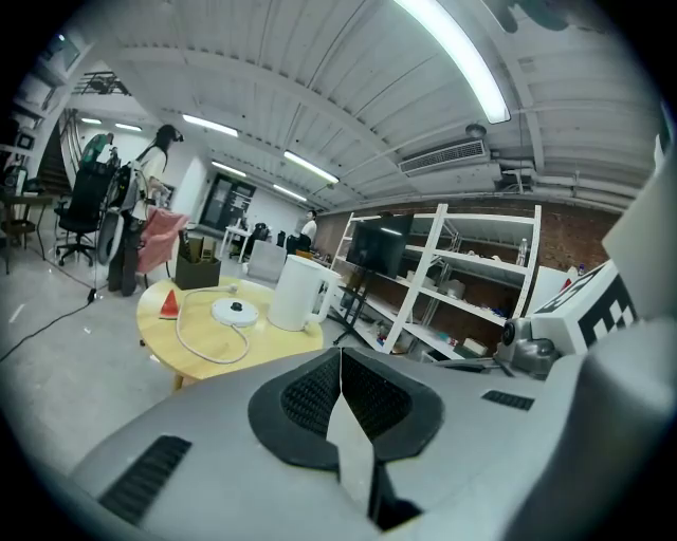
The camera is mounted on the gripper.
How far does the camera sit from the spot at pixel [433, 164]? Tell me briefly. Looks like 169 centimetres.
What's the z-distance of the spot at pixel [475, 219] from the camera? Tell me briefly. Looks like 125 centimetres.
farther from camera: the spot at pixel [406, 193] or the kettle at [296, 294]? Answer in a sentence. That's the spot at pixel [406, 193].
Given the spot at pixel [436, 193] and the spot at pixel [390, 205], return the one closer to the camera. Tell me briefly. Closer: the spot at pixel [436, 193]
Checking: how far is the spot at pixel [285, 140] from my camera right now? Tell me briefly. 270 centimetres, roughly.
